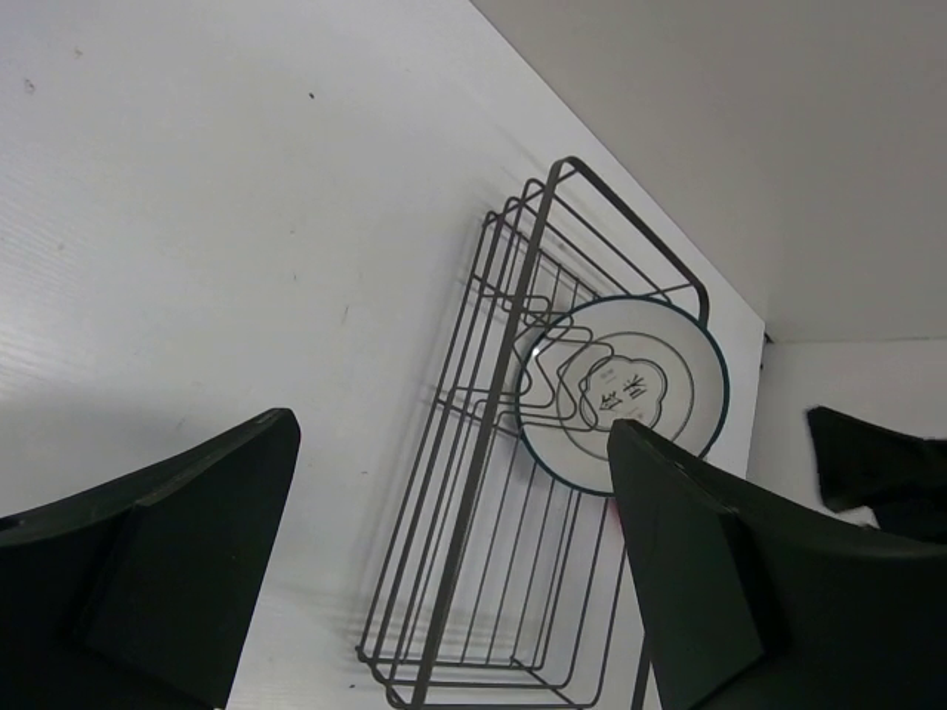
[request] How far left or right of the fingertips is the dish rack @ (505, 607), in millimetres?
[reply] 34 millimetres right.
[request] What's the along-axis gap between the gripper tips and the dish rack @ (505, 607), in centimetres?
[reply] Roughly 8 centimetres.
